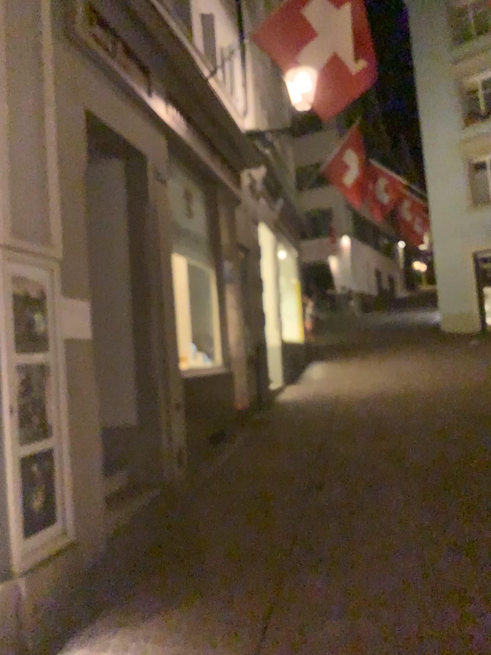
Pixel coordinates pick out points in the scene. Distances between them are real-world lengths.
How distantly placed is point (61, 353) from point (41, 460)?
603 millimetres

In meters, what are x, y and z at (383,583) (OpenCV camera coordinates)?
(0.77, 1.46, 3.09)

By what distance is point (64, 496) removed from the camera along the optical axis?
10.3 ft

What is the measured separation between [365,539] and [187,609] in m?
1.30

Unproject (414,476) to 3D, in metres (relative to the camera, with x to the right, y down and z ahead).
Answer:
(1.45, 1.33, 4.74)

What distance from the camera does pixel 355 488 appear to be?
463 cm

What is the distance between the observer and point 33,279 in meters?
2.99

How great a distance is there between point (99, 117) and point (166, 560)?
337 centimetres

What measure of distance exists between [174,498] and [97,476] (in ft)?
3.43

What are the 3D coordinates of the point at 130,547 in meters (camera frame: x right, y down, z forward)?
(-0.77, 1.53, 3.74)

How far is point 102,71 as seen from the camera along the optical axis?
452 centimetres

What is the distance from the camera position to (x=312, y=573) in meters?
3.28

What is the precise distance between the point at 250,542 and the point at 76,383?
1.59 m

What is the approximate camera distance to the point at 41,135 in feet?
10.3

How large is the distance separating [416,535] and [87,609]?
209 centimetres

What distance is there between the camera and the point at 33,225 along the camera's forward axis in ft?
9.83

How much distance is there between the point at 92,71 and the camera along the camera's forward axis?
4285mm

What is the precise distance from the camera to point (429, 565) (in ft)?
10.6
